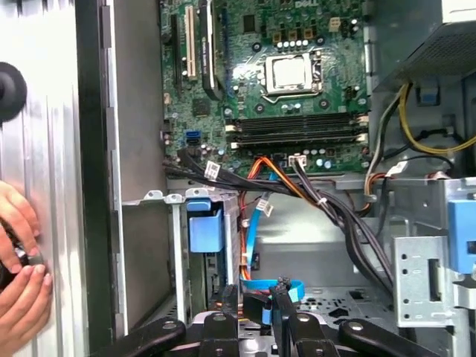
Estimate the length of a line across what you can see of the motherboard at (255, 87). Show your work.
True span ≈ 24.5 cm
Opposite edges: (163, 87), (366, 87)
Apparent span = 366 - 163 = 203 px
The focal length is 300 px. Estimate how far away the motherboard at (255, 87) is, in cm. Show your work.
Distance = focal length × true span / apparent span = 300 × 24.5 / 203 = 36.2 cm
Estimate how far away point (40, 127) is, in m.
0.411
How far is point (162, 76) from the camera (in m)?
0.372
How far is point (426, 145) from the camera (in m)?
0.338
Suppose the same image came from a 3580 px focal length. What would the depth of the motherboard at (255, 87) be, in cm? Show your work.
Distance = focal length × true span / apparent span = 3580 × 24.5 / 203 = 432.1 cm
